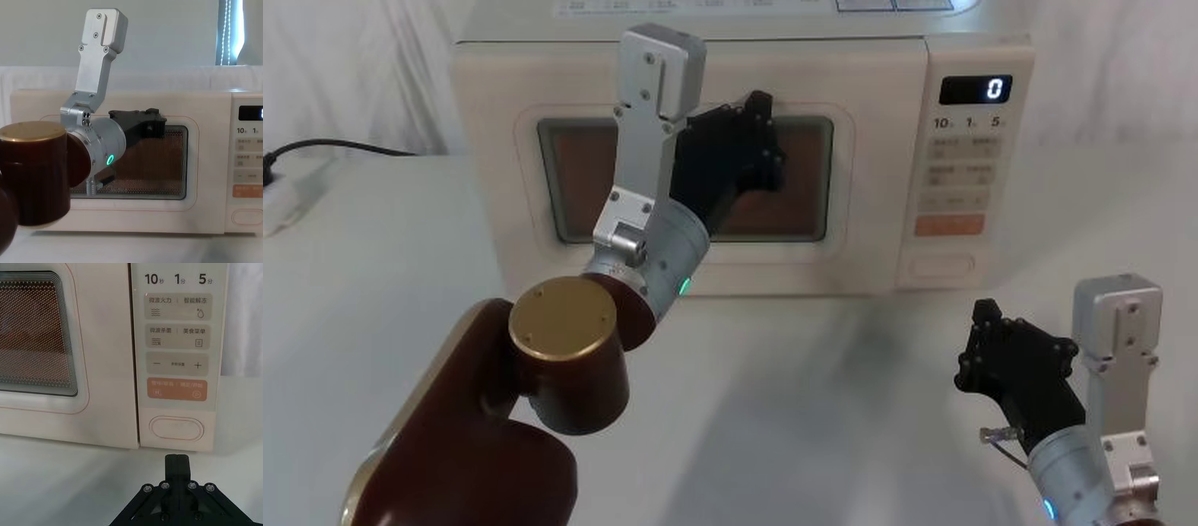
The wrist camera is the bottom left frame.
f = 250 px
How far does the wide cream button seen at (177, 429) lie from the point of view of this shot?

26.6 centimeters.

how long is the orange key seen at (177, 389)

5.8 centimeters.

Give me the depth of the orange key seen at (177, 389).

24.7 centimeters.

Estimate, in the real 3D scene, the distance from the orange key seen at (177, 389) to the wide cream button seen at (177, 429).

4.7 centimeters.

